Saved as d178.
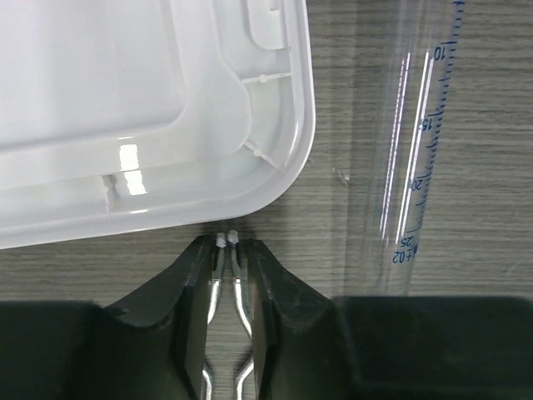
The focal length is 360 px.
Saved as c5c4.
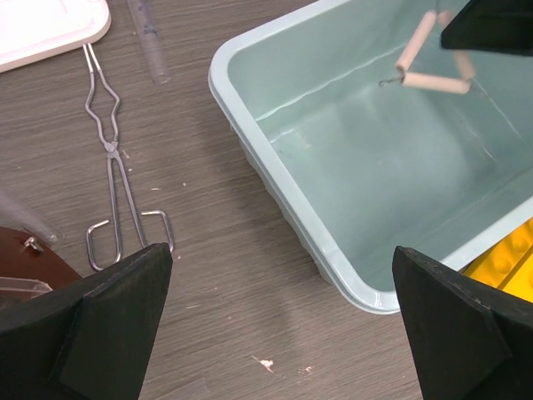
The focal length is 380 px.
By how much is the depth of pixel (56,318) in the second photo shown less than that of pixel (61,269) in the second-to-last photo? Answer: 2.7 in
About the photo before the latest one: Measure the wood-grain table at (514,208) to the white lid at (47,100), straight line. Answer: about 7.3 in
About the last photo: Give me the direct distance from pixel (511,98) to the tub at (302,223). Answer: about 11.2 in
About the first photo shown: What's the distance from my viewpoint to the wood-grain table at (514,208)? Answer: about 6.1 in
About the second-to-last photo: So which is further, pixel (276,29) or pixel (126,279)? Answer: pixel (126,279)
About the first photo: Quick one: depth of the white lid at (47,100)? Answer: about 4.7 in
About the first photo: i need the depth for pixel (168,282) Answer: about 3.6 in
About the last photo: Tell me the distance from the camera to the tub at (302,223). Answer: about 9.3 in
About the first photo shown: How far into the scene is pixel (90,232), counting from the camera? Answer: about 5.0 in
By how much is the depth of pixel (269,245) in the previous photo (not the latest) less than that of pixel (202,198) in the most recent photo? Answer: 9.2 in
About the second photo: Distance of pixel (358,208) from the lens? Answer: about 15.3 in
